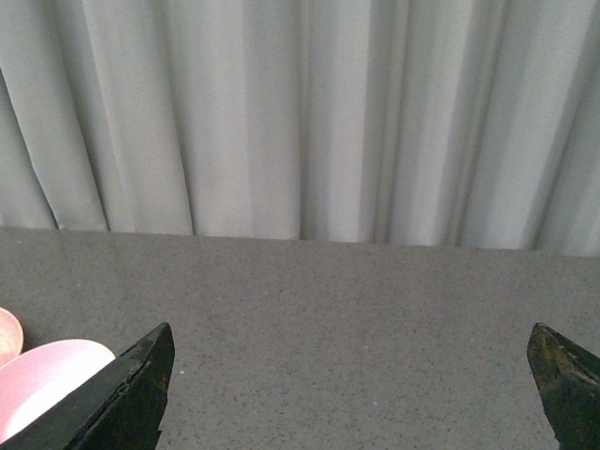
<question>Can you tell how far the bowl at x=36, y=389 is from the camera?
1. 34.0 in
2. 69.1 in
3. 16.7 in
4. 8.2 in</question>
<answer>3</answer>
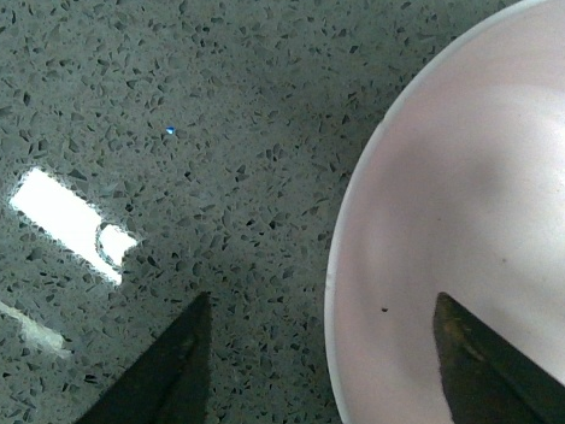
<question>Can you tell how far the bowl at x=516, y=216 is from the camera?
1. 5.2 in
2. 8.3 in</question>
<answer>1</answer>
